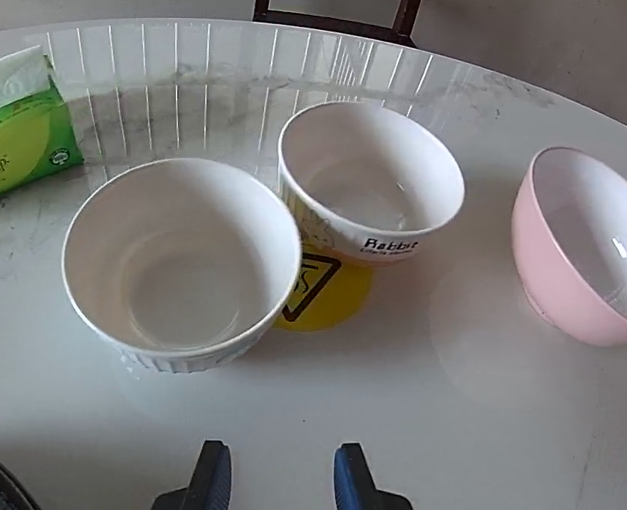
depth offset the pink bowl at 598,245 relative to the marble table at 438,399:
6.7 centimeters
distance the pink bowl at 598,245 to pixel 515,50:
101.2 centimeters
excess range of the yellow warning sticker at 326,285 relative to pixel 307,423:
5.3 centimeters
the white ribbed bowl at 180,263/pixel 327,163 closer to camera:
the white ribbed bowl at 180,263
